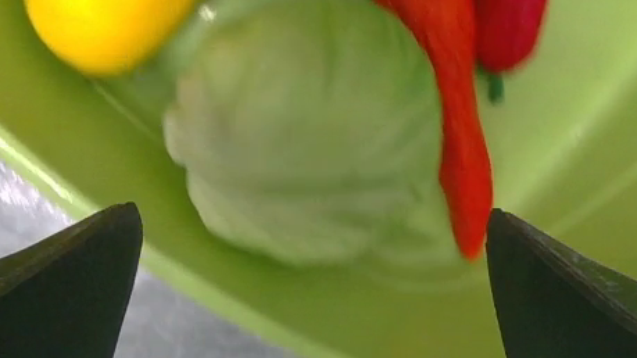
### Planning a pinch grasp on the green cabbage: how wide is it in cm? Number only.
9.3

